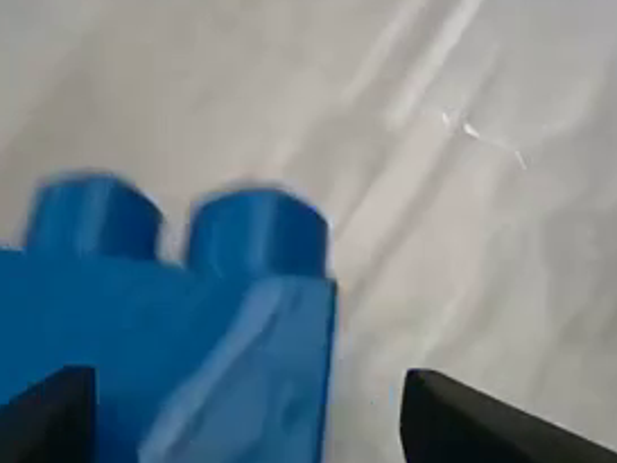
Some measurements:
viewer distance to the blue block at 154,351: 11.6 cm
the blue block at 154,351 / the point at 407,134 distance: 8.4 cm
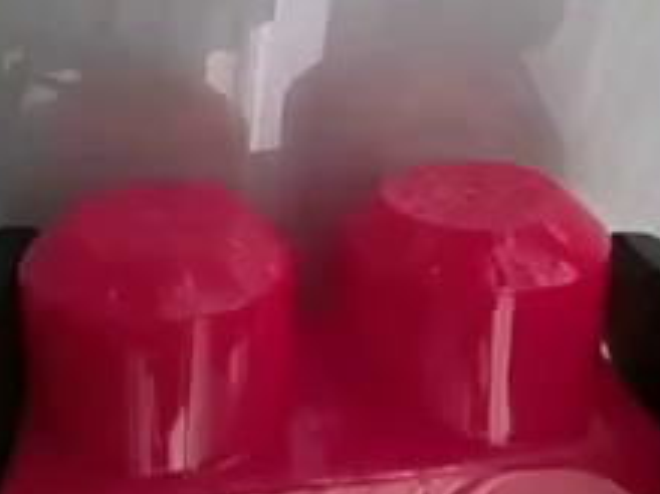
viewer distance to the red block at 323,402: 9.3 cm
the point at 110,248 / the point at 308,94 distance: 3.3 cm
